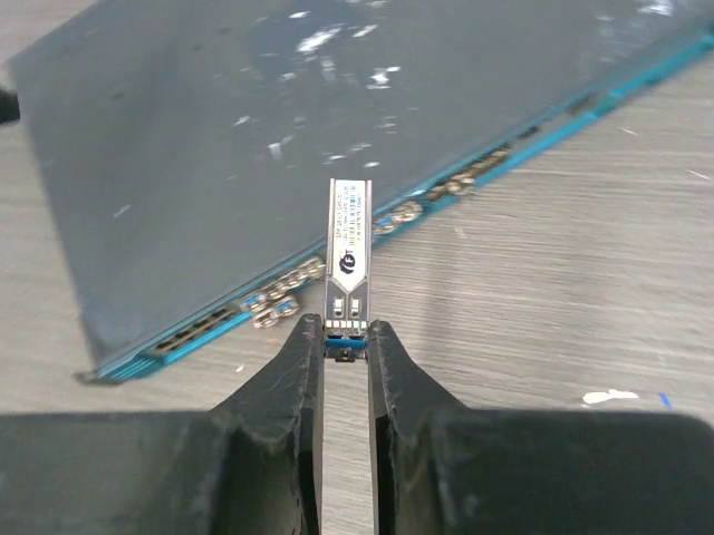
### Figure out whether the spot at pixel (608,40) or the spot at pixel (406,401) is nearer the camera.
spot at pixel (406,401)

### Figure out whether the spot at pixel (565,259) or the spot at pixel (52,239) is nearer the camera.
spot at pixel (565,259)

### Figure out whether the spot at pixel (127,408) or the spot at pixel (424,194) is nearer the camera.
spot at pixel (424,194)

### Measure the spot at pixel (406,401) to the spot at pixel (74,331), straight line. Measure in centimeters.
35

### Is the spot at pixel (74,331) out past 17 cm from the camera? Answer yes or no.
yes

